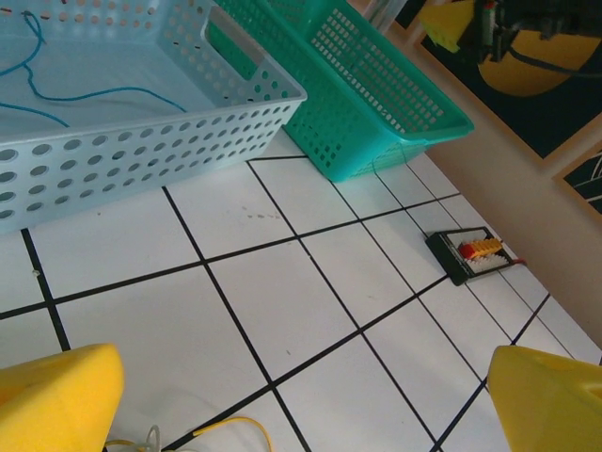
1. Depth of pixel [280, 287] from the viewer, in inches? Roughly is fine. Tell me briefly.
Measured from the camera, pixel [280, 287] is 12 in away.
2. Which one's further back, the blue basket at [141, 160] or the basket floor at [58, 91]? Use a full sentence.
As for the blue basket at [141, 160] and the basket floor at [58, 91], the farther away is the basket floor.
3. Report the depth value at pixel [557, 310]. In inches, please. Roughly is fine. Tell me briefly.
From the lens, pixel [557, 310] is about 21 in away.
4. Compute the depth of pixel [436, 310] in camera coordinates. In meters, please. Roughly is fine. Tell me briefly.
Pixel [436, 310] lies at roughly 0.38 m from the camera.
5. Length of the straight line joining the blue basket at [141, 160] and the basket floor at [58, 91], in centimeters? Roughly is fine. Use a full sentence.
The 3D distance between the blue basket at [141, 160] and the basket floor at [58, 91] comes to 13 cm.
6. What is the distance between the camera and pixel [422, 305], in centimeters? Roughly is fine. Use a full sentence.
The estimated depth of pixel [422, 305] from the camera is 38 cm.
